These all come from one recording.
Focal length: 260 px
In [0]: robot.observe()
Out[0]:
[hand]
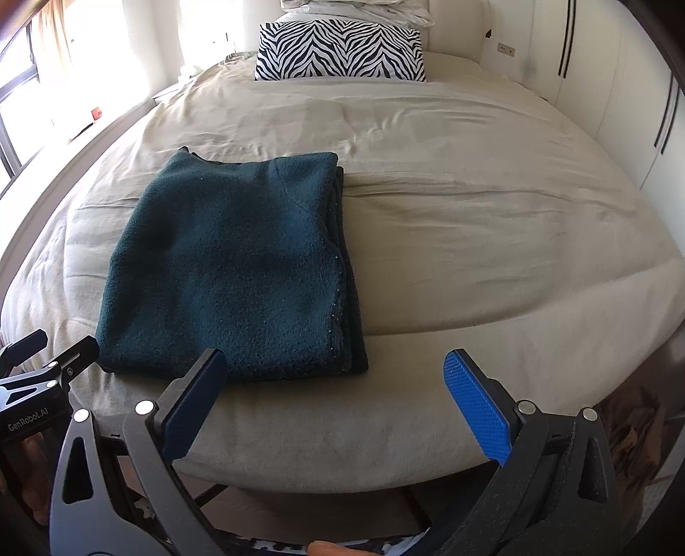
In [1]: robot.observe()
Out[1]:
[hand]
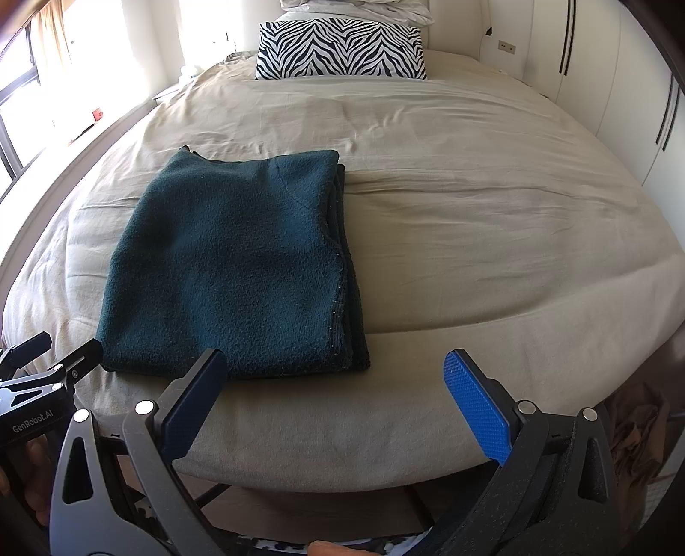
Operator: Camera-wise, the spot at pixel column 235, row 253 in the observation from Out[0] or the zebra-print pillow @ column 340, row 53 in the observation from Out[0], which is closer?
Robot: Going with the spot at pixel column 235, row 253 in the observation from Out[0].
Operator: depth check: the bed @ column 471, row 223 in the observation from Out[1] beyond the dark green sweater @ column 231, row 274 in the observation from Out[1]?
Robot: yes
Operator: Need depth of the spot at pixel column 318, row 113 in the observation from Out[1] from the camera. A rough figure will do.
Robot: Its depth is about 41 cm.
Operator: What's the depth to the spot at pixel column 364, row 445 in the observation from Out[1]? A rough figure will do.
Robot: Estimated at 14 cm.
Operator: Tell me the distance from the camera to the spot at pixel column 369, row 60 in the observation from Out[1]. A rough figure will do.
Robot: It's roughly 60 cm from the lens.
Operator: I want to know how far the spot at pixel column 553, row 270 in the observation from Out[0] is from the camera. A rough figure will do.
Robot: 21 cm from the camera.
